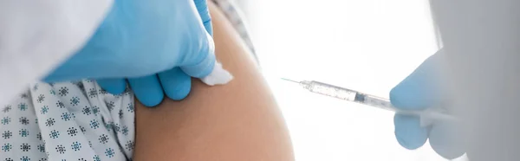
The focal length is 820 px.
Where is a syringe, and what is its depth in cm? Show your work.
Position in the image: (372, 100)
Endpoints: (282, 78), (455, 119)
Span in the image = √((455 - 282)² + (119 - 78)²) = 178 px
True span ≈ 13.2 cm
Distance = focal length · true span / span in the image = 820 · 13.2 / 178 = 60.8 cm
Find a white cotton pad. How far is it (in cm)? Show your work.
Position in the image: (217, 76)
Endpoints: (200, 80), (230, 74)
Span in the image = √((230 - 200)² + (80 - 74)²) = 31 px
True span ≈ 2.1 cm
Distance = focal length · true span / span in the image = 820 · 2.1 / 31 = 55.5 cm
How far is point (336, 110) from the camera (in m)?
0.678
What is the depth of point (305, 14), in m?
0.689
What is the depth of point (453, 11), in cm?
39.7
